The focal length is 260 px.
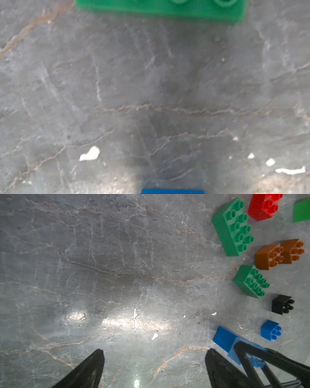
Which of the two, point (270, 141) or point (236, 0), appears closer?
point (236, 0)

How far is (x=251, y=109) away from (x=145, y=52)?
0.179ft

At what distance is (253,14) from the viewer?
11.4 cm

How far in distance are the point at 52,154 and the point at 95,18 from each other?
0.221 feet

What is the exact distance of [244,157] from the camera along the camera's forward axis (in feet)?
0.403

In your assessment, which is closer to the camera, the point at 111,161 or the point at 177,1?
the point at 177,1

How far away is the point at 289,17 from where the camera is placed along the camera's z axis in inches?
4.40

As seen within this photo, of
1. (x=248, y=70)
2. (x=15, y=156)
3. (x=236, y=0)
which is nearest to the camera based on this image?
(x=236, y=0)

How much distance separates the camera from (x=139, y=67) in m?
0.124

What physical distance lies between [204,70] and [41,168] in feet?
0.317

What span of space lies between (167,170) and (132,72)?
48 mm

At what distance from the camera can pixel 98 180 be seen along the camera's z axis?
13.6cm

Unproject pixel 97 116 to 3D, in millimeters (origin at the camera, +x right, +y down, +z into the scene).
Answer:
(-28, 9, 131)

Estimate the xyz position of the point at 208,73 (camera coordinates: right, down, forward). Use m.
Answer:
(0.024, -0.010, 0.120)

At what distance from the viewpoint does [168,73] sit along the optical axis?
0.123 metres

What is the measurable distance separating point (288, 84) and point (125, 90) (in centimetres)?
7.4

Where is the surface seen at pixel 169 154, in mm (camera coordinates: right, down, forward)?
(7, 26, 128)

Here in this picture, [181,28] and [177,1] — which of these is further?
[181,28]

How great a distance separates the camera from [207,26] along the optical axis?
0.117m

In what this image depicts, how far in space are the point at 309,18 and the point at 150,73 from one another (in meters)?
0.071

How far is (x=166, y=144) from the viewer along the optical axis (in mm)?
127

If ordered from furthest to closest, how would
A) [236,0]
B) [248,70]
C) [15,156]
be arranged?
[15,156] → [248,70] → [236,0]

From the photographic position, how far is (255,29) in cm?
11.4
